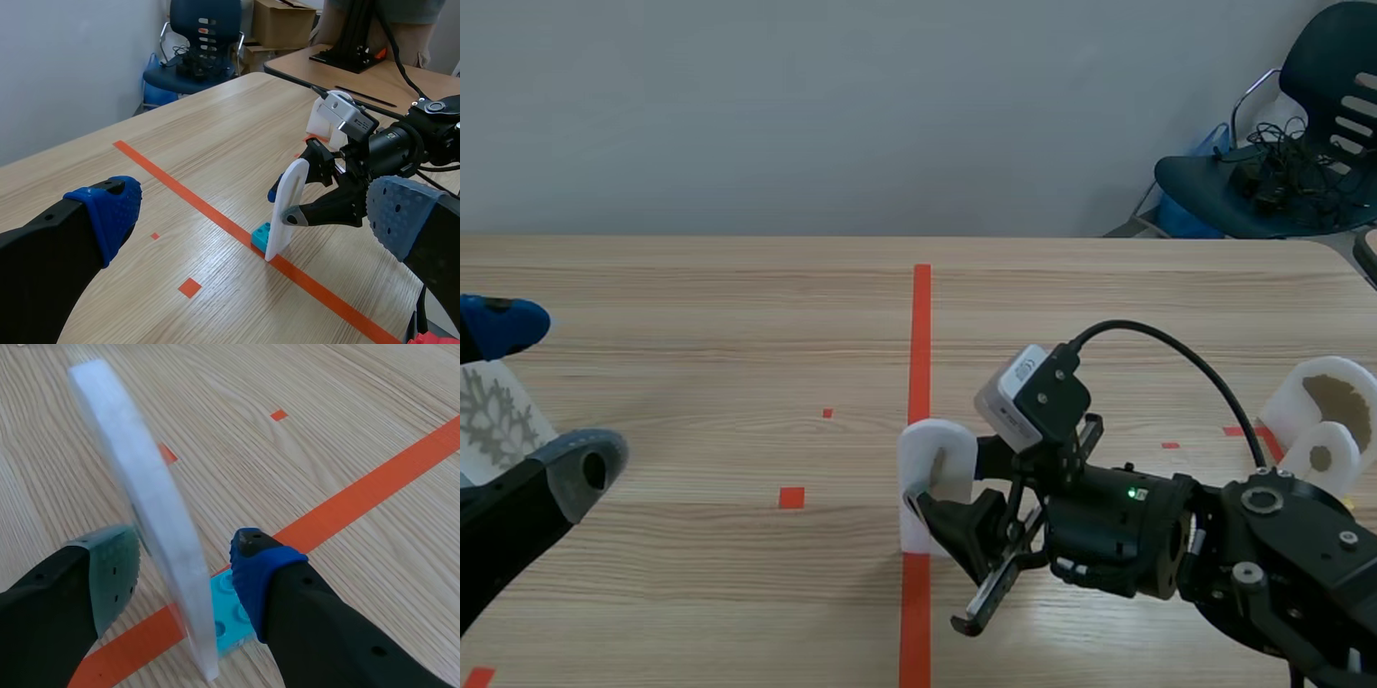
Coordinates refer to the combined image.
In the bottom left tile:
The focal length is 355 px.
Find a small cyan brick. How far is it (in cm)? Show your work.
Position in the image: (229, 626)
Edge pixels: (211, 578), (238, 647)
Size in pixels = sqrt((238 - 211)^2 + (647 - 578)^2) = 74 px
True size: about 3.7 cm
Distance from the camera = focal length * true size / size in pixels = 355 * 3.7 / 74 = 17.8 cm
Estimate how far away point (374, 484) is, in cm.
21.5
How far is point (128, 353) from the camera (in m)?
0.297
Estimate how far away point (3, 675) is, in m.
0.065
